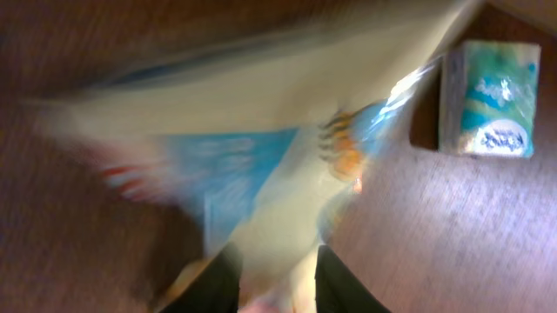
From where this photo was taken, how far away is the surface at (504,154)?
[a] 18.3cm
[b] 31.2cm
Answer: a
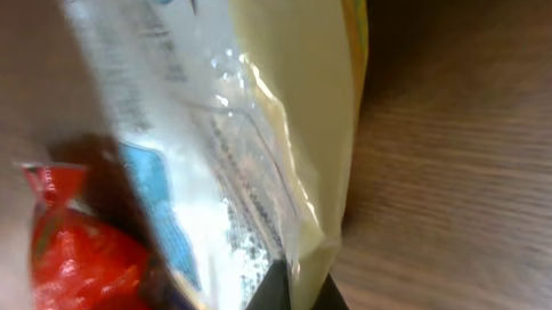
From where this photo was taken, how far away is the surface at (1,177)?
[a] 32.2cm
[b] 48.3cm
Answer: a
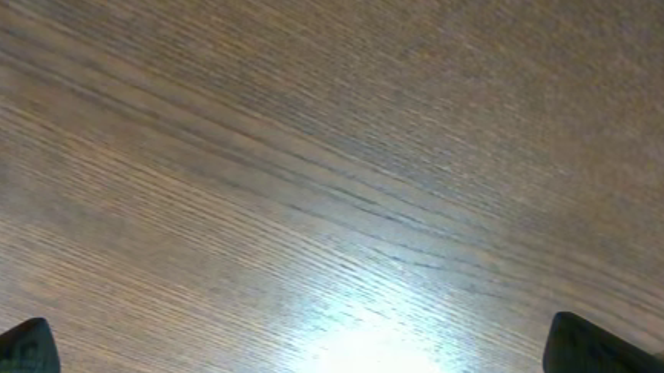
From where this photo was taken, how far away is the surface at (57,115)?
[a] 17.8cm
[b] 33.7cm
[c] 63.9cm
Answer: a
